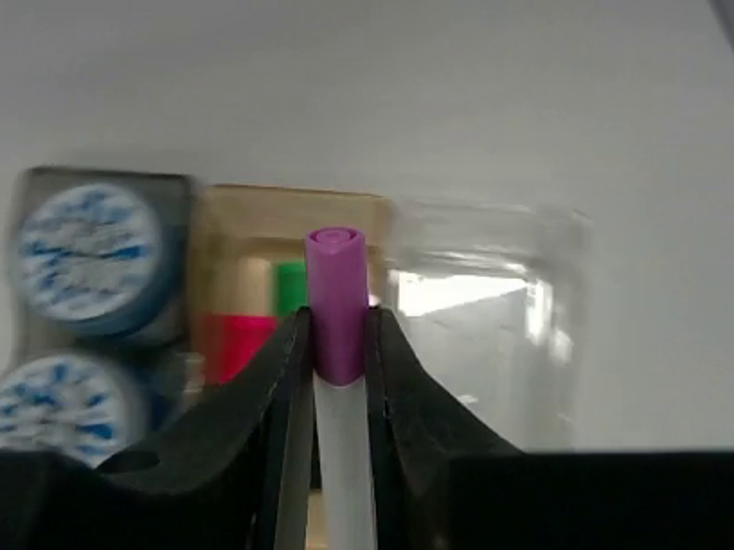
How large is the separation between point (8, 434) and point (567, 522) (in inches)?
11.42

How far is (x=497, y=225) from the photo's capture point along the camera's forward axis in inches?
14.07

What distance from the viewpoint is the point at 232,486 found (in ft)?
0.21

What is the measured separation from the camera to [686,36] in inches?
14.72

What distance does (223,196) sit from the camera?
30.3 cm

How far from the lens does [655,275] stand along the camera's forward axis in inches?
13.60

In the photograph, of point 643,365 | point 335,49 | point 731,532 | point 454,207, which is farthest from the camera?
point 335,49

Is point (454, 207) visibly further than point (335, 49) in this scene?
No

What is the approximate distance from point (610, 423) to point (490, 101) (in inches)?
6.80

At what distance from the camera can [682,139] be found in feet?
1.18

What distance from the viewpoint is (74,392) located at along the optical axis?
279 mm

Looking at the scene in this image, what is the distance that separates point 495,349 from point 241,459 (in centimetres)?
27.9

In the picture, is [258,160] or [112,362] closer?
[112,362]

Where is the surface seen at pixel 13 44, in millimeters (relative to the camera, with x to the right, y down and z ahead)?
(-207, -136, 407)

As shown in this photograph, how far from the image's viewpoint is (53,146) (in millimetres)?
388

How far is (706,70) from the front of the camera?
0.37 metres

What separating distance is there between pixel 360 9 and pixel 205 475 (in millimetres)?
368

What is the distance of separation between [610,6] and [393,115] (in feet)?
0.45

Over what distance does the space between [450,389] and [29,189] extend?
21.0 cm

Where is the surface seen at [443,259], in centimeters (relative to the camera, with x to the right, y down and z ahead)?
(3.8, -0.8, 35.6)

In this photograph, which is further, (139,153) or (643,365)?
(139,153)

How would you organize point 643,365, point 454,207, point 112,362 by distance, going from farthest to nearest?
point 454,207
point 643,365
point 112,362

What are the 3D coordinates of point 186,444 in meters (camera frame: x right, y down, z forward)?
(-0.021, 0.019, 0.082)
